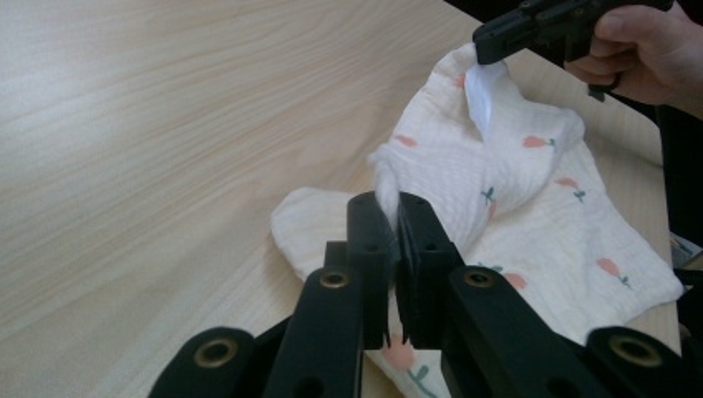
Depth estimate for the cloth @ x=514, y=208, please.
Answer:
241 mm
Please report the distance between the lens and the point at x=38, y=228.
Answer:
155 mm
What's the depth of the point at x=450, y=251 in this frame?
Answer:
78 mm
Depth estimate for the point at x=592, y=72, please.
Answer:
306 mm
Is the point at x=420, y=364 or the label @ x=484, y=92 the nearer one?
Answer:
The point at x=420, y=364
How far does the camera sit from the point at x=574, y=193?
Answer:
268 mm
